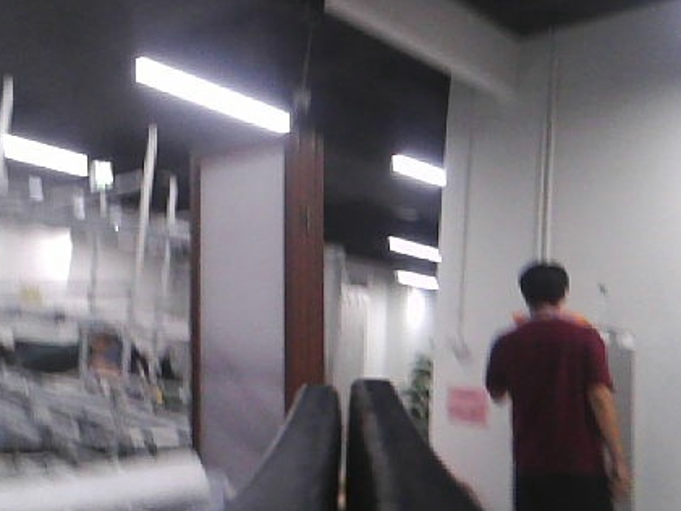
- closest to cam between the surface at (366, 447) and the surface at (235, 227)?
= surface at (366, 447)
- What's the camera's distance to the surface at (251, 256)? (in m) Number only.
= 2.17
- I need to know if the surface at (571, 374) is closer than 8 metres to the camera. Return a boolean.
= true
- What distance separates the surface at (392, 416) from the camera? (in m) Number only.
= 0.10
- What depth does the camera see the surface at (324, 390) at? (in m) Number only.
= 0.11
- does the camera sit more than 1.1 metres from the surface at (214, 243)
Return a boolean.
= true
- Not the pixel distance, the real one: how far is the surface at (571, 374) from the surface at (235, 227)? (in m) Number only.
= 1.52
